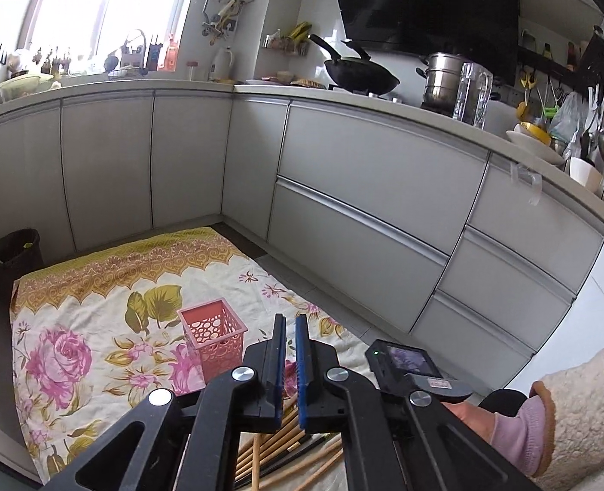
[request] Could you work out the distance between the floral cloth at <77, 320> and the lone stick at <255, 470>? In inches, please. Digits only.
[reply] 16.4
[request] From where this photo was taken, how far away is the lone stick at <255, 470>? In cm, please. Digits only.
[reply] 23.1
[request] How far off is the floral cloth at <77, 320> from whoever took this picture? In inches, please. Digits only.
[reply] 14.0
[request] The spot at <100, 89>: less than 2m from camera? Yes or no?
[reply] yes
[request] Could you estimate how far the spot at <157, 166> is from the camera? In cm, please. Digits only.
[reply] 102.6
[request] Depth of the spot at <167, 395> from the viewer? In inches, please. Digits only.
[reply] 2.3
